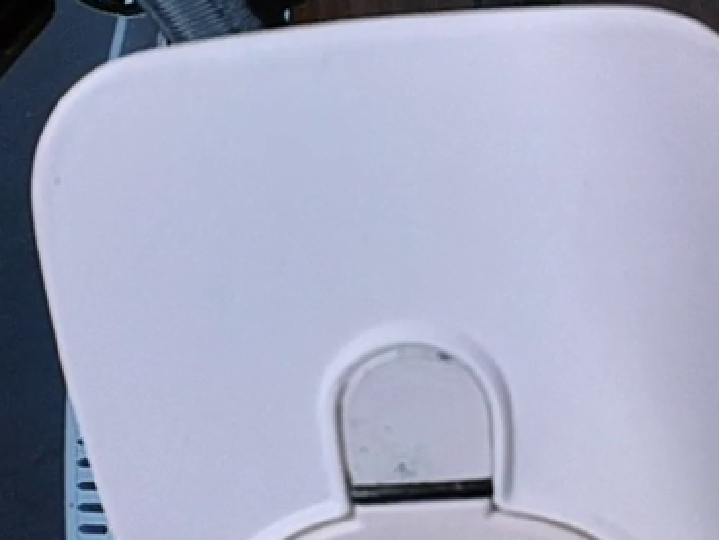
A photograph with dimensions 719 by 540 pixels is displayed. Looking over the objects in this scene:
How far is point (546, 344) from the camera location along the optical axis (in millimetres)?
58

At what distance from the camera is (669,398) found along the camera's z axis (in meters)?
0.058

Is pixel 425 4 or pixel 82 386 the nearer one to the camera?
pixel 82 386

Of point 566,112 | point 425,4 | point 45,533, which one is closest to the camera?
point 566,112

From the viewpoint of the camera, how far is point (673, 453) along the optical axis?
0.193 ft

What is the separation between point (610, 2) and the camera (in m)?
0.341

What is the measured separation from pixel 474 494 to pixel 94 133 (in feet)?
0.165

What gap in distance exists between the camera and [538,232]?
0.057 meters

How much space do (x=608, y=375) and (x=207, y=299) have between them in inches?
1.50

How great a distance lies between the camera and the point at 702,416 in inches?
2.28

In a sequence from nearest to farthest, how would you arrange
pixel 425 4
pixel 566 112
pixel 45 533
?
pixel 566 112, pixel 45 533, pixel 425 4

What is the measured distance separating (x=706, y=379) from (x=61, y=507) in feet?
1.083

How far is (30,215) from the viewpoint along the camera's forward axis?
0.378 metres

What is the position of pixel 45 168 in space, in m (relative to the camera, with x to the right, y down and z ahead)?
(-0.031, -0.010, 0.061)

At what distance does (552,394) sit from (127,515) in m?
0.046

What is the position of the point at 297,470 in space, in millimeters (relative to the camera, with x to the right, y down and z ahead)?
(-6, 20, 63)

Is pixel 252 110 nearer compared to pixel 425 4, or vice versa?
pixel 252 110

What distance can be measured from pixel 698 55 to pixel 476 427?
40mm

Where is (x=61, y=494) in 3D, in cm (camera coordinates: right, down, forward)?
(-15.6, 11.5, 30.7)

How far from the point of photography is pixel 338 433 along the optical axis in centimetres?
6.2

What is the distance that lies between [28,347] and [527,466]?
1.148 feet

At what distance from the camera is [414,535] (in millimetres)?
62

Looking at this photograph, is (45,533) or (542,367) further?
(45,533)
